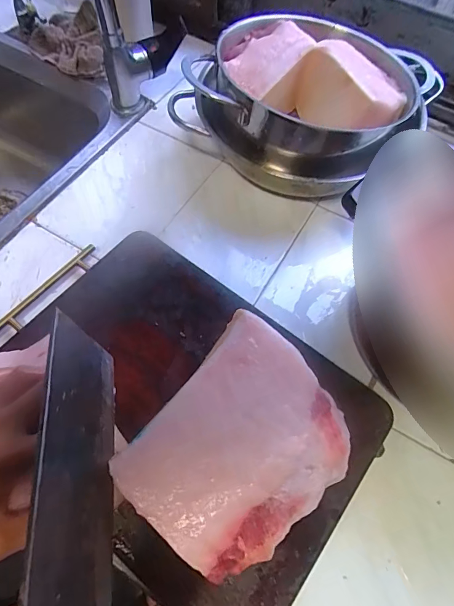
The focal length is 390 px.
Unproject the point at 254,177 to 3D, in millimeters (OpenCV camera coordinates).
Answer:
(35, -160, 494)

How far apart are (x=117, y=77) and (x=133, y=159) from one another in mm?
121

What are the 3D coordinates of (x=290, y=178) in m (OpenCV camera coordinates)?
(0.074, -0.144, 0.451)

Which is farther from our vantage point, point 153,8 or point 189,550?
point 153,8

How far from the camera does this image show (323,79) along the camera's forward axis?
19.53 inches

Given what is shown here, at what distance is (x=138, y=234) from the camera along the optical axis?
472mm

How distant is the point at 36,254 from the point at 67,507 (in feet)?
1.110

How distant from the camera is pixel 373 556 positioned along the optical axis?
0.348 metres

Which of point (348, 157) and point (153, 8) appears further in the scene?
point (153, 8)

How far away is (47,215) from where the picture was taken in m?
0.494

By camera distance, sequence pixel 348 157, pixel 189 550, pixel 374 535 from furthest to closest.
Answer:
pixel 348 157 > pixel 374 535 > pixel 189 550

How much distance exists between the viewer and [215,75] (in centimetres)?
50.9

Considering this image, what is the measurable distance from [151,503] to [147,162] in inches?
18.05

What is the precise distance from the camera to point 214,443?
0.808 feet

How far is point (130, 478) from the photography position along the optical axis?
0.790 ft

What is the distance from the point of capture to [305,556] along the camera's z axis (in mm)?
328

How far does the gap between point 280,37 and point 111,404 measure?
512 millimetres

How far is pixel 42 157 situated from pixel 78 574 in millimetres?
784

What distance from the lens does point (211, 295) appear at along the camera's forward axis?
42.9cm

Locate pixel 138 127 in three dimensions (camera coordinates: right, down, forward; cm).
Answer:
(-13.1, -26.1, 57.5)

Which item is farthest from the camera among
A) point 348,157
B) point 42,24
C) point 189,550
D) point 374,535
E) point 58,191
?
point 42,24

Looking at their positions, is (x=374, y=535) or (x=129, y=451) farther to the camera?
(x=374, y=535)

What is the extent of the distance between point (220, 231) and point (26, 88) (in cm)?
48.9
